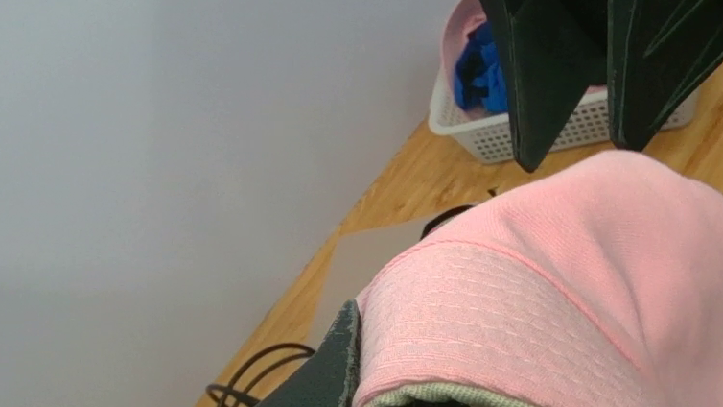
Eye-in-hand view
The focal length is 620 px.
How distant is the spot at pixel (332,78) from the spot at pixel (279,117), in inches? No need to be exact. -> It comes to 4 in.
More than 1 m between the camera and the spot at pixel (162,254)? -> no
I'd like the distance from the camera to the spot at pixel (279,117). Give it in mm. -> Looks like 863 mm.
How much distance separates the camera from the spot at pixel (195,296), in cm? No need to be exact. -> The spot at pixel (195,296) sits about 82 cm away.
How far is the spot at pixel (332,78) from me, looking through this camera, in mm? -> Its depth is about 913 mm.
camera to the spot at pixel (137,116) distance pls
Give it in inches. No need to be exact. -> Its depth is about 29 in.
